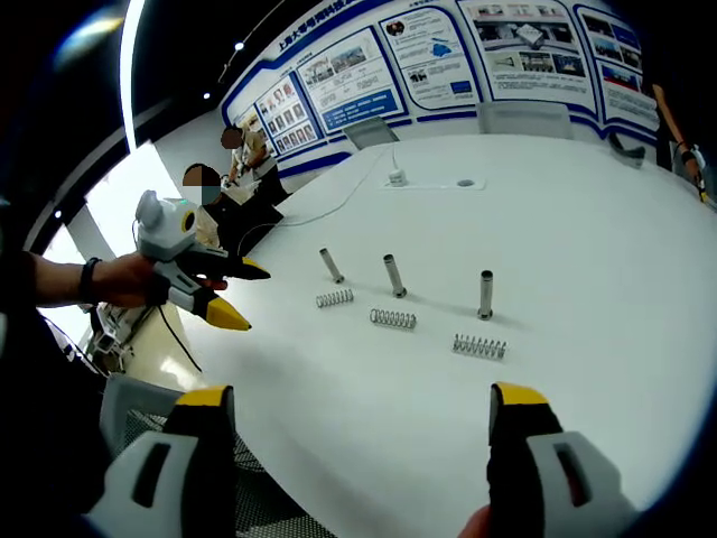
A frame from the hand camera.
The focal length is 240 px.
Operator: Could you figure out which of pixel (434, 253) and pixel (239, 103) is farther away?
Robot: pixel (239, 103)
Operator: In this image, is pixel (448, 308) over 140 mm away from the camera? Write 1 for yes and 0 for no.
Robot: 1
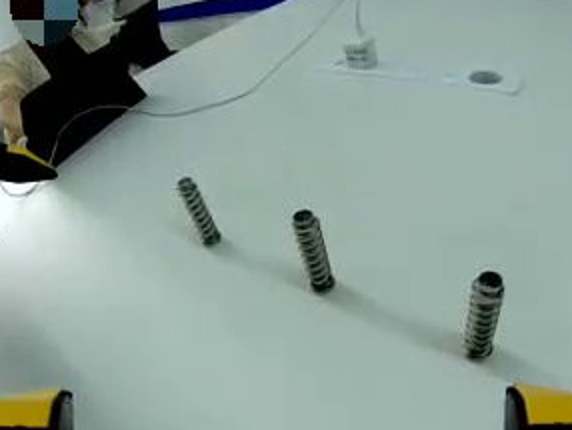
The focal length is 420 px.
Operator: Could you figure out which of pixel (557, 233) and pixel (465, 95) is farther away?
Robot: pixel (465, 95)
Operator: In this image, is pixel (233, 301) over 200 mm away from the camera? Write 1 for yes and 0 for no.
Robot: 1
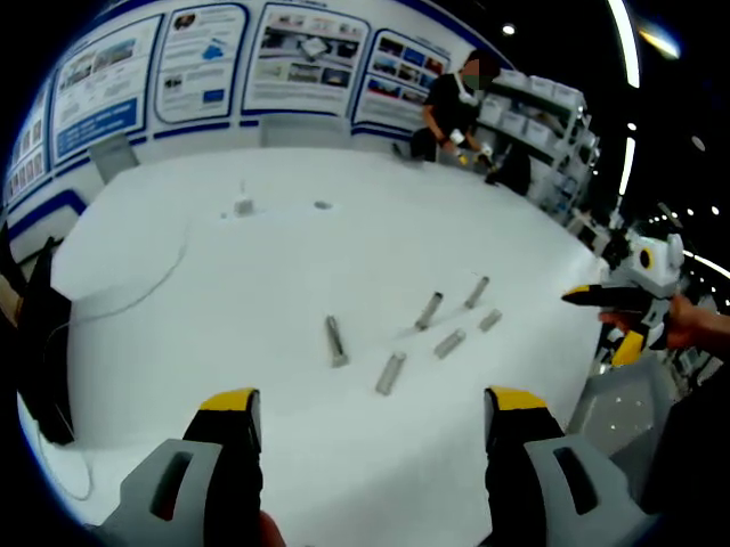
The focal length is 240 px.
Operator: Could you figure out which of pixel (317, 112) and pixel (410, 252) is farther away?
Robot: pixel (317, 112)
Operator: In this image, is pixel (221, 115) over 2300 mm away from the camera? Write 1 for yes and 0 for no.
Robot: 0
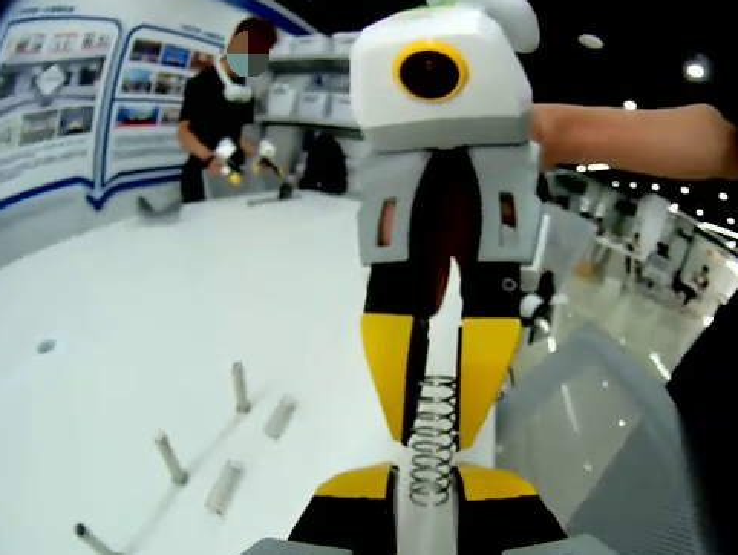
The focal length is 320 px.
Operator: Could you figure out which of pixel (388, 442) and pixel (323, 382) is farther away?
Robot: pixel (323, 382)
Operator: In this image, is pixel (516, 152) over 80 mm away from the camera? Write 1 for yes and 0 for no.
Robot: 1
